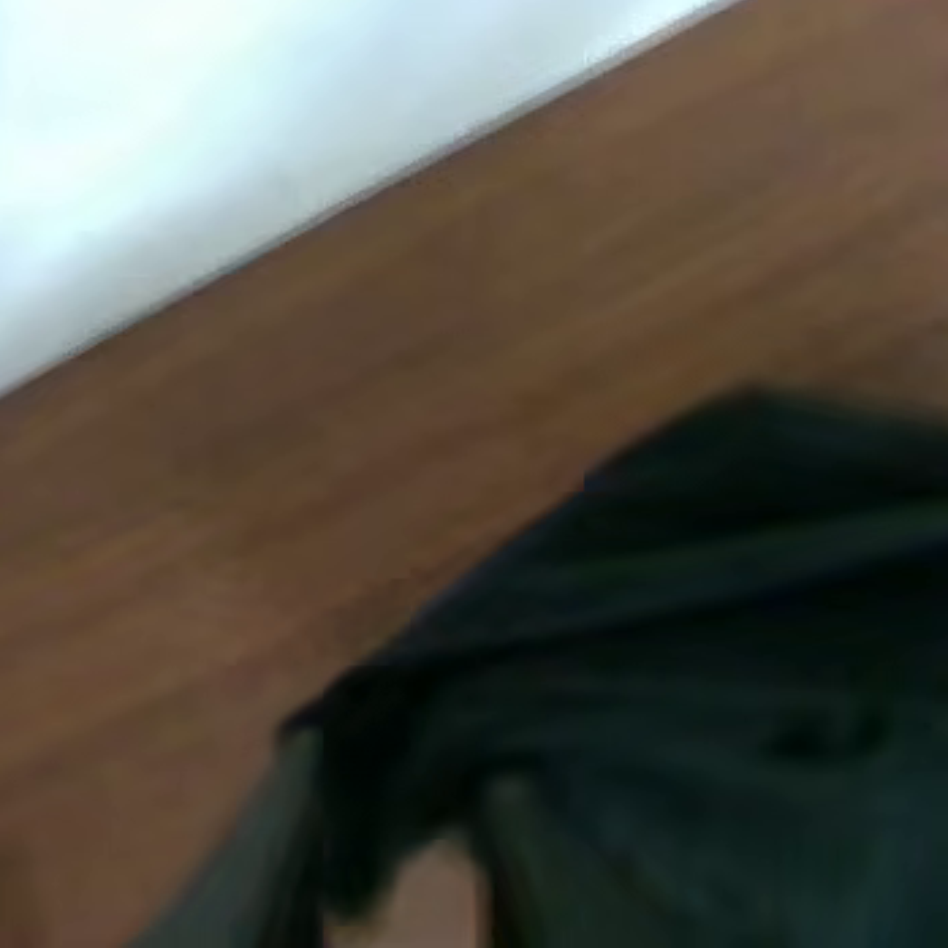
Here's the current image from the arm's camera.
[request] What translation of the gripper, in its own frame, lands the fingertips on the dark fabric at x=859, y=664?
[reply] Right by 14.4 centimetres, down by 11.1 centimetres, forward by 15.4 centimetres.
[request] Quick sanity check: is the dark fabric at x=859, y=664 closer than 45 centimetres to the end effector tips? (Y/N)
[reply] Y.
